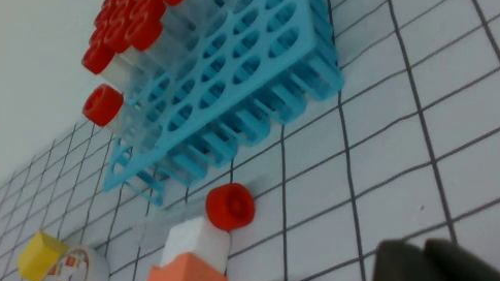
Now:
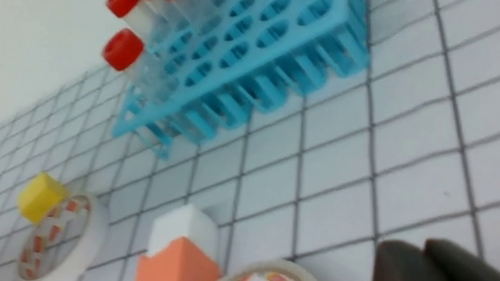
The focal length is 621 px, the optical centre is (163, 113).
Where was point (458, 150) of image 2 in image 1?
[430, 163]
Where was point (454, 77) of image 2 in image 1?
[418, 93]
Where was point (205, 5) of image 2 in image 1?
[178, 51]
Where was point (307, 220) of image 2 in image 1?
[296, 249]
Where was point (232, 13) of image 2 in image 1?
[205, 55]
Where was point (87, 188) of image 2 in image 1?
[84, 241]
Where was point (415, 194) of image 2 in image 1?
[395, 211]
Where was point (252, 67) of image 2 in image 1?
[231, 104]
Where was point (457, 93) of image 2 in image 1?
[423, 108]
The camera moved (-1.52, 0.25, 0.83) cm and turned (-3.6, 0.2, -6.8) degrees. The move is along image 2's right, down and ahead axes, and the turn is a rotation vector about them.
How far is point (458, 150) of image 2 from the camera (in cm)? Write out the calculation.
In image 1: (430, 163)
Lens distortion: small
Corrected for the turn = (430, 163) rotated by (3.6, -0.2, 6.8) degrees = (421, 155)
Disparity in x = 421 - 458 = -37 px
Pixels from centre = 421 - 163 = 258 px
Depth = (focal length · move right - pixels from centre · move ahead) / disparity = (621 · (-1.52) - 258 · 0.83) / (-37) = (-943.92 - 214.14) / (-37) = -1158.06 / (-37) = 31.3 cm
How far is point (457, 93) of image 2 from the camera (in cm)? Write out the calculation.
In image 1: (423, 108)
Lens distortion: small
Corrected for the turn = (423, 108) rotated by (3.6, -0.2, 6.8) degrees = (422, 100)
Disparity in x = 422 - 457 = -35 px
Pixels from centre = 422 - 163 = 259 px
Depth = (focal length · move right - pixels from centre · move ahead) / disparity = (621 · (-1.52) - 259 · 0.83) / (-35) = (-943.92 - 214.97) / (-35) = -1158.89 / (-35) = 33.1 cm
